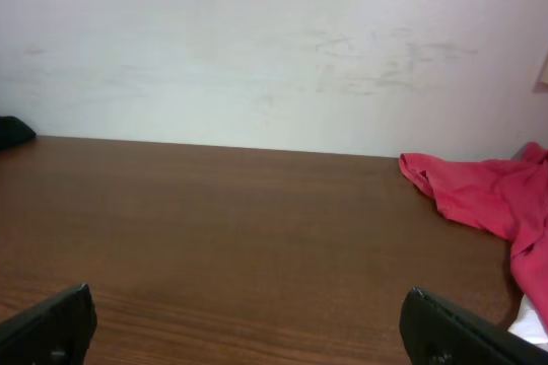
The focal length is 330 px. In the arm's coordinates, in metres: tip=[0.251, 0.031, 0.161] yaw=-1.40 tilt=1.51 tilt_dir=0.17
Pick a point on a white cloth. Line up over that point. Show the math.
White cloth: at (527, 327)
Going straight down, the gripper lands: below the image
Error right in the image ≈ 0.239 m
Error up in the image ≈ 0.122 m
Image right, in the arm's axes = (cos(yaw), sin(yaw)) = (cos(-1.40), sin(-1.40)) = (0.170, -0.985)
Image up, in the arm's axes = (-sin(yaw), cos(yaw)) = (0.985, 0.170)
Move = error right * image right + error up * image up = 0.239 * (0.170, -0.985) + 0.122 * (0.985, 0.170) = (0.161, -0.215) m
Target = tip + move = (0.251, 0.031) + (0.161, -0.215) = (0.412, -0.184) m
Distance to move = sqrt(0.161^2 + (-0.215)^2) = 0.269 m
Lined up before moving (within 0.02 m)? 0.269 >= 0.02, so no
